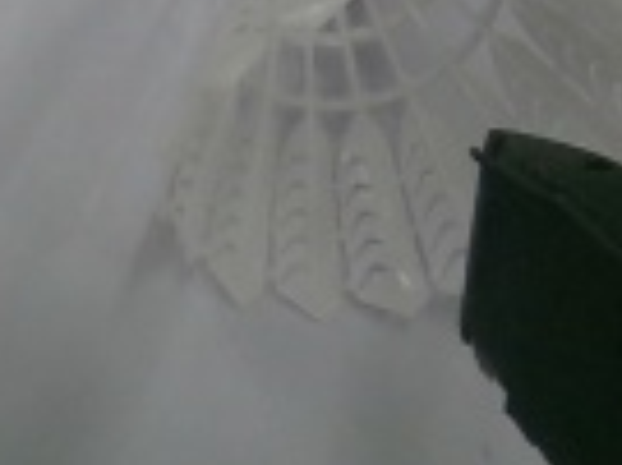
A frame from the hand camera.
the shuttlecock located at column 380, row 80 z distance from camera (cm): 17.5
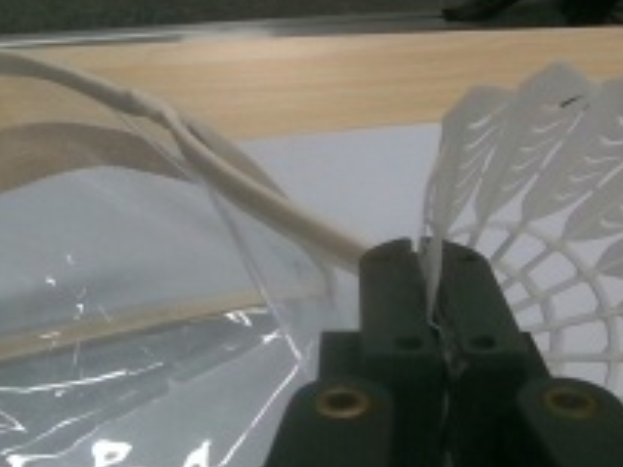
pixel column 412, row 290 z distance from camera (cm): 9.6
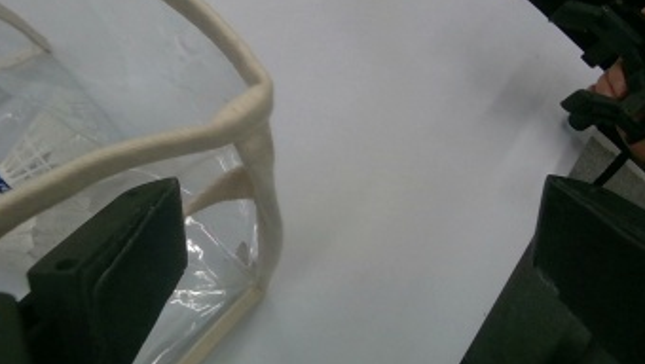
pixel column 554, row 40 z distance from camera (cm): 53.3
